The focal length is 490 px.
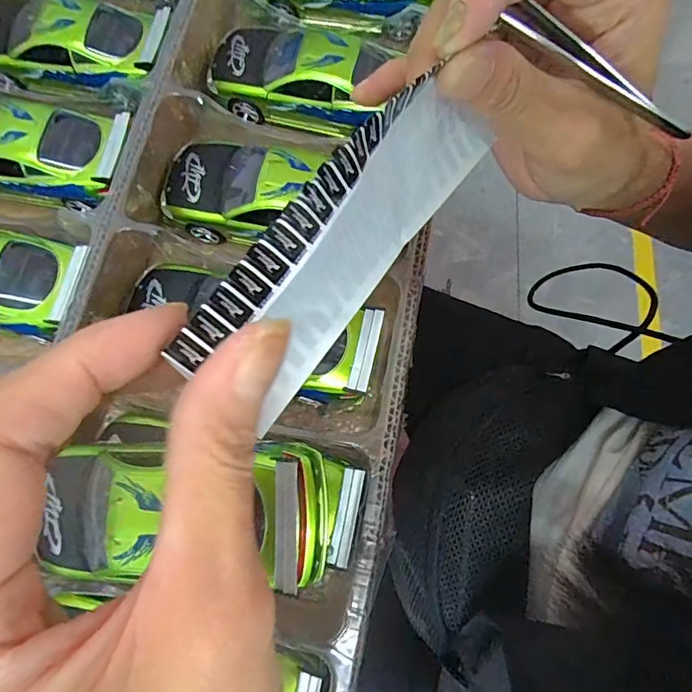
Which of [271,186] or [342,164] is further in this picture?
[271,186]

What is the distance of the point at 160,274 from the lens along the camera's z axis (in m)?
0.248

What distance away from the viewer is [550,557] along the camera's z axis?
12.92 inches

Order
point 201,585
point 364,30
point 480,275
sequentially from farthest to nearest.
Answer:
point 480,275 > point 364,30 > point 201,585

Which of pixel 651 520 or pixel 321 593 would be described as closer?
pixel 321 593

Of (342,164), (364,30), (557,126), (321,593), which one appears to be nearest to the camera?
(342,164)

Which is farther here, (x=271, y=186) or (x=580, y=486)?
(x=580, y=486)

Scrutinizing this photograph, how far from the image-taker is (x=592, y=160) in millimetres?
171

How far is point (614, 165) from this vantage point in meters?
0.181

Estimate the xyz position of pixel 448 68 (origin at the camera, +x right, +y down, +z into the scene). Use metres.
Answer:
(0.030, -0.080, 0.140)

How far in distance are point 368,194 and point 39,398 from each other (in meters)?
0.102

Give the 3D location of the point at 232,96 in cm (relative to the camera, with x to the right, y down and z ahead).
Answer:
(-6.7, -14.6, 28.6)

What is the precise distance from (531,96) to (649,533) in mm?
215

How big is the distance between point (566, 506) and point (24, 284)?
36.4cm

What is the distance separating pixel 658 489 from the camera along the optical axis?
0.251 meters

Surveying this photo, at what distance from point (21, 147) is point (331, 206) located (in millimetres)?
219

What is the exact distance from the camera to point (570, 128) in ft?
0.528

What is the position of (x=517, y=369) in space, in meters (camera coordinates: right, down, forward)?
(0.156, 0.021, 0.445)

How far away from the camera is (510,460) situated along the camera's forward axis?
1.311 feet

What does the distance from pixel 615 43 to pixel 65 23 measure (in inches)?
11.21

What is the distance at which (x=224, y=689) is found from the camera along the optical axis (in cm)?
8.7

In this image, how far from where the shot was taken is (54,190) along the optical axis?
0.266 metres

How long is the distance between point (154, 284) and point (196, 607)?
0.190m
